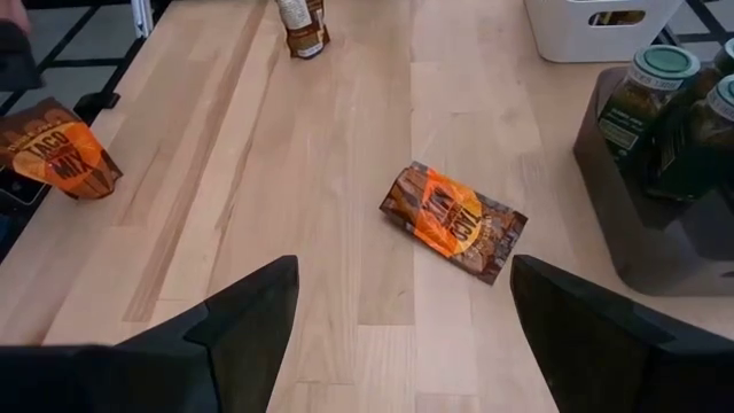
Q: Moving a pointer rightward across the image, is the crinkly orange-brown packet at pixel (52, 150) reached after the green-lidded spice jar at pixel (692, 161)?
A: no
Q: An arrow in the image starts at the crinkly orange-brown packet at pixel (52, 150) and ends at the green-lidded spice jar at pixel (692, 161). Ignoring vertical movement, which way does it point, left or right?
A: right
